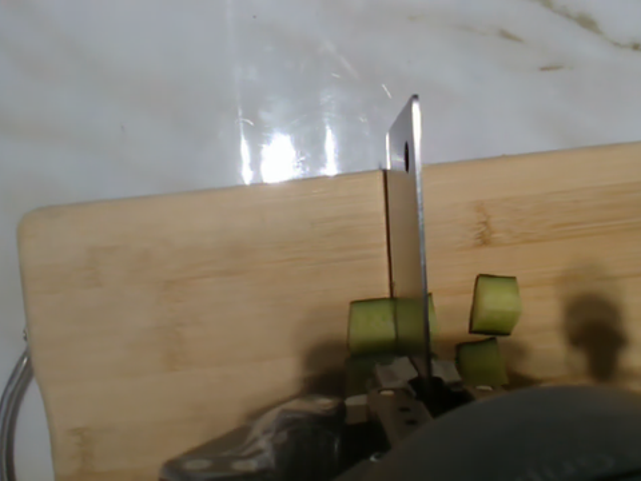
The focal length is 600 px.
the surface at [604, 285] z distance from camera (centimetres): 26.6
the surface at [66, 167] depth (from camera) (centimetres): 28.4
estimated depth of the surface at [182, 332] (centimetres): 26.3
